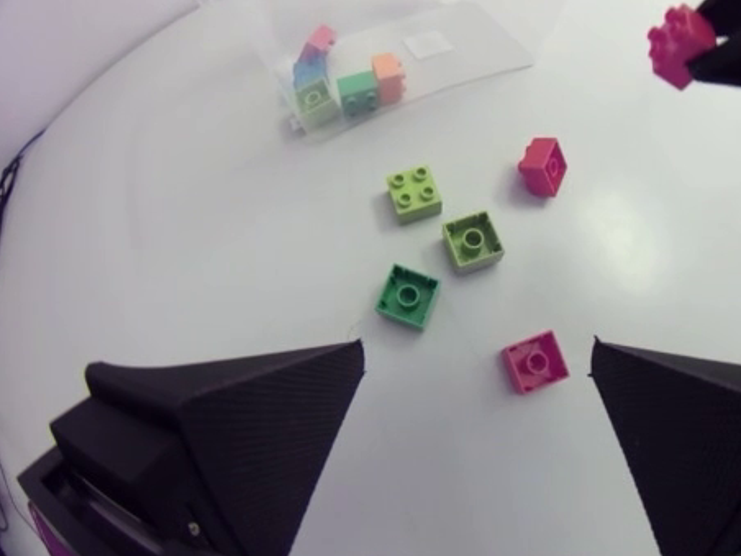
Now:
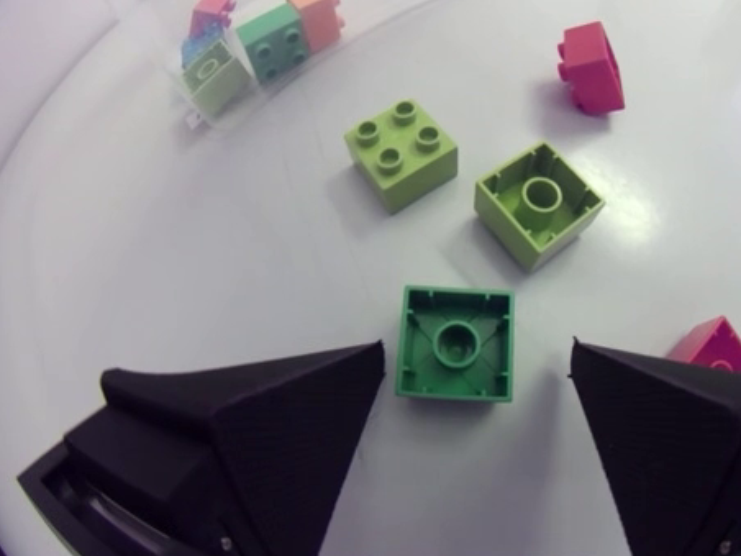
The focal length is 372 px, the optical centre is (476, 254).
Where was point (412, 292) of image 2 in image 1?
[394, 267]
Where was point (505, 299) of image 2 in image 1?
[435, 282]
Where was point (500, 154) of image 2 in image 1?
[466, 210]
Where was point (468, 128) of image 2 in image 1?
[457, 187]
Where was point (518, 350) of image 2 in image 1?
[440, 312]
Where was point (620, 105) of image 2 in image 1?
[553, 195]
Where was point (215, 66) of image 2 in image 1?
[318, 98]
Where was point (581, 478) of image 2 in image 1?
[450, 390]
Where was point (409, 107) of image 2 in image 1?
[423, 171]
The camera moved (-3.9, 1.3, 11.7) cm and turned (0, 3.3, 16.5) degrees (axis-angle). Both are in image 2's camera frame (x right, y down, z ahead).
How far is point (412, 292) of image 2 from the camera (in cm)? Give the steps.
In image 1: (394, 267)
Lens distortion: small
Corrected for the turn = (394, 267) rotated by (0, -3.3, -16.5) degrees = (379, 293)
Disparity in x = 379 − 412 = -33 px
Pixels from centre = 379 − 476 = -97 px
Depth = (focal length × move right − pixels from centre × move ahead) ÷ disparity = (372 × (-3.9) − (-97) × 11.7) ÷ (-33) = (-1450.8 − (-1134.9)) ÷ (-33) = -315.9 ÷ (-33) = 9.6 cm
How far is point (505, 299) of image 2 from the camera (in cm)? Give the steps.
In image 1: (435, 282)
Lens distortion: small
Corrected for the turn = (435, 282) rotated by (0, -3.3, -16.5) degrees = (423, 296)
Disparity in x = 423 − 505 = -82 px
Pixels from centre = 423 − 476 = -53 px
Depth = (focal length × move right − pixels from centre × move ahead) ÷ disparity = (372 × (-3.9) − (-53) × 11.7) ÷ (-82) = (-1450.8 − (-620.1)) ÷ (-82) = -830.7 ÷ (-82) = 10.1 cm
